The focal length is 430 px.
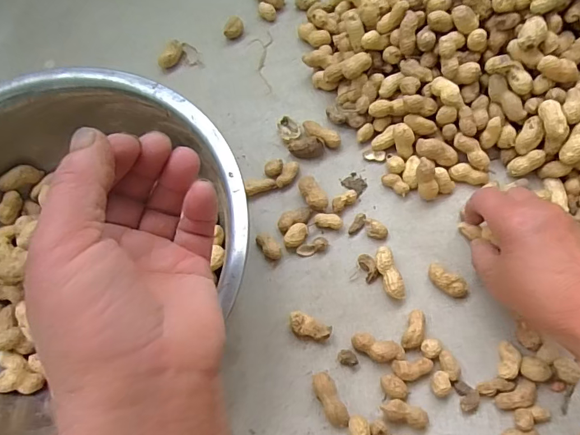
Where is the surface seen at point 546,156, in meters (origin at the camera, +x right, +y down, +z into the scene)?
(0.212, -0.051, 0.355)

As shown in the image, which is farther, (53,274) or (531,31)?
(531,31)

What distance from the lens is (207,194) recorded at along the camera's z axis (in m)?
0.196

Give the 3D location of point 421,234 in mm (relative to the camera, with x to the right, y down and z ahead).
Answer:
(109, 14, 358)

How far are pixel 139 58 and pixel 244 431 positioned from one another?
0.358 m

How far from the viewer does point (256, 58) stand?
434 millimetres

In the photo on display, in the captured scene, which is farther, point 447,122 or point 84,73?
point 447,122

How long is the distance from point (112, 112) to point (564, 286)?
34.5cm

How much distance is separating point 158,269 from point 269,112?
0.253 m

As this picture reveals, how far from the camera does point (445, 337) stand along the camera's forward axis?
0.329m

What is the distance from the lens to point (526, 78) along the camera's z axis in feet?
1.144

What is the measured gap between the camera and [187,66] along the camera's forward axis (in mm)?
433

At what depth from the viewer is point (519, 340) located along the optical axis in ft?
1.052

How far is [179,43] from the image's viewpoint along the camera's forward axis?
0.429 meters

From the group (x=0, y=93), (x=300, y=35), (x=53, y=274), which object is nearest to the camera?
(x=53, y=274)

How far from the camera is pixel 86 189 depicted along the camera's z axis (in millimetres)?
154

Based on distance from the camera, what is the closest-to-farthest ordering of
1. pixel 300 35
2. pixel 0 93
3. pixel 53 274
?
pixel 53 274, pixel 0 93, pixel 300 35

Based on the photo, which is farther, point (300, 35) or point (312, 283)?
point (300, 35)

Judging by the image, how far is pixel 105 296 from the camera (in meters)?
0.135

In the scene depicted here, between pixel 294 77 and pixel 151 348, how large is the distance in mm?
340

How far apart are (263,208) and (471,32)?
0.228m

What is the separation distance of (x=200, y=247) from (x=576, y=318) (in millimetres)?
211

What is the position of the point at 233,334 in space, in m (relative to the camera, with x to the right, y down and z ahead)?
(-0.043, 0.091, 0.333)
